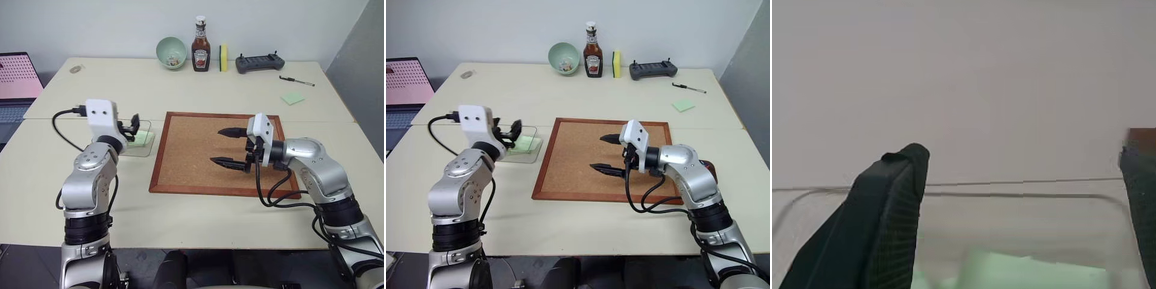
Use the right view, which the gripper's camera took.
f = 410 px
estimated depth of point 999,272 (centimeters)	19.8
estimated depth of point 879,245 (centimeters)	6.7
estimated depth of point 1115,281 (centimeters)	19.9
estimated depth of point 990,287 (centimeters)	19.4
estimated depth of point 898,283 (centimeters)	7.8
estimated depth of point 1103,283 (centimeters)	19.4
